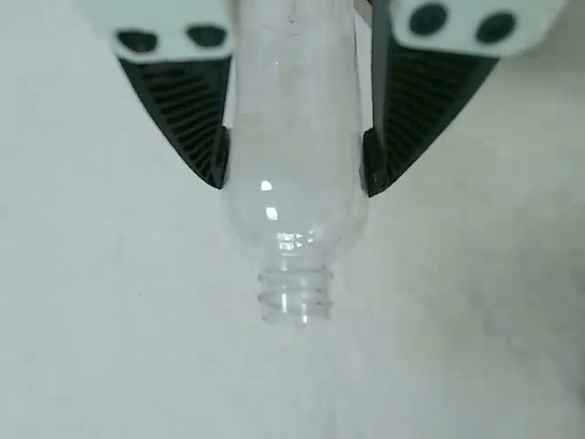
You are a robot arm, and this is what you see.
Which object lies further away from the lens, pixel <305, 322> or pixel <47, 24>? Pixel <47, 24> is deeper.
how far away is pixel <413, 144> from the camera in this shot I'd estimate 4.4 inches.
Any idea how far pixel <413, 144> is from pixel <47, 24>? About 11.5 inches.
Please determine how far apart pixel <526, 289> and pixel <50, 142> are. My estimate is 12.1 inches.
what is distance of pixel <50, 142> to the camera Around 11.1 inches.
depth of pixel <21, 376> About 10.4 inches from the camera.
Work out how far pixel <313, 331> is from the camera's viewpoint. Depth: 9.5 inches.
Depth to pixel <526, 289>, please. Maybe 8.9 inches.
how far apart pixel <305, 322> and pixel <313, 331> The distance is about 0.3 inches.
